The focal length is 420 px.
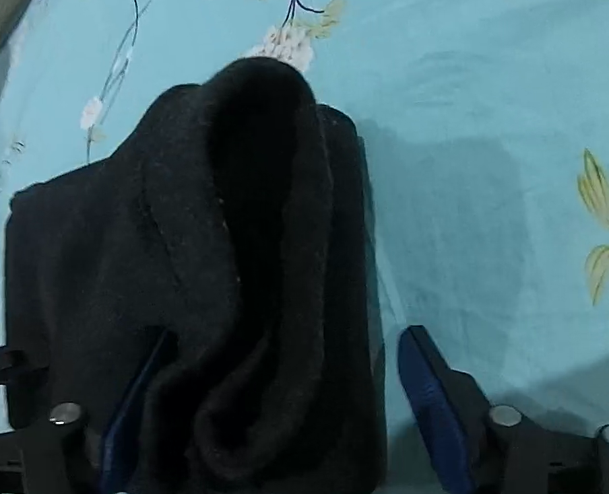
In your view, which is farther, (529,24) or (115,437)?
(529,24)

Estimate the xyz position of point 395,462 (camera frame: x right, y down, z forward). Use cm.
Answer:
(2.8, 6.5, 11.2)

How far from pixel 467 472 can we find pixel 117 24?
0.351 meters

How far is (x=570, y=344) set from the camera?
0.091 meters

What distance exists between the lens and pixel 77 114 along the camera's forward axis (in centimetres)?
28.8

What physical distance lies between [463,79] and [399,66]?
0.025 m

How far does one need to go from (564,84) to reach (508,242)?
5.1 centimetres

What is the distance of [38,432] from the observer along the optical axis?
65mm

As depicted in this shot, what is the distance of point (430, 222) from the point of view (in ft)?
0.399

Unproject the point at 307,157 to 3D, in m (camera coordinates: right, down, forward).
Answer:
(0.001, -0.025, 0.113)

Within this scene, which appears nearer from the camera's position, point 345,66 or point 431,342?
point 431,342

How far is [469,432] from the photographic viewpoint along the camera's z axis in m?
0.072

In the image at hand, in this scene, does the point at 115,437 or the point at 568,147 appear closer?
the point at 115,437

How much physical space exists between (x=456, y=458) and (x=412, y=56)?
12.4cm

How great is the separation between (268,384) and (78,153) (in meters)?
0.253

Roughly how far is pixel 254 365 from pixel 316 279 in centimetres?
2.8

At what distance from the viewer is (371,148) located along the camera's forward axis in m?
0.138

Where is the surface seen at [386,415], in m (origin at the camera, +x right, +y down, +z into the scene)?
(0.025, 0.051, 0.118)

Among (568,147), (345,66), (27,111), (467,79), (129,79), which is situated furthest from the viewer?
(27,111)

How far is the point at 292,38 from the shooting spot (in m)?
0.175

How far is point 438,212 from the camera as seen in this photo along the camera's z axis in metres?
0.121

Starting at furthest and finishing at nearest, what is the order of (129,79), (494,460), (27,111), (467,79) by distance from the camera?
(27,111) → (129,79) → (467,79) → (494,460)

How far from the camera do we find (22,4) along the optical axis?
0.403m
